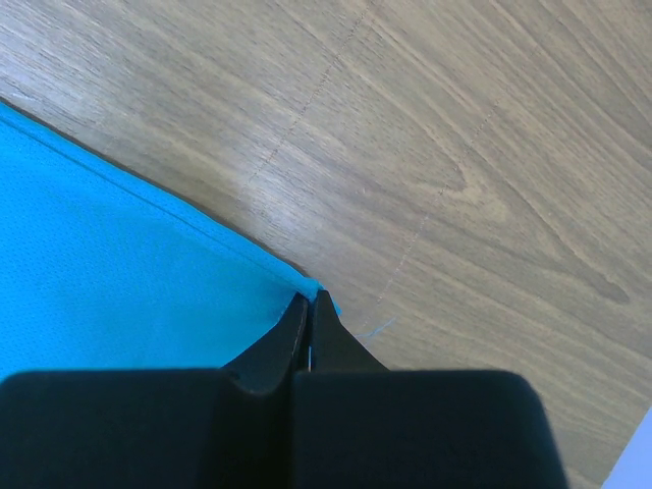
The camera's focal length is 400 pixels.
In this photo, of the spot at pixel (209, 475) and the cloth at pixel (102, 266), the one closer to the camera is the spot at pixel (209, 475).
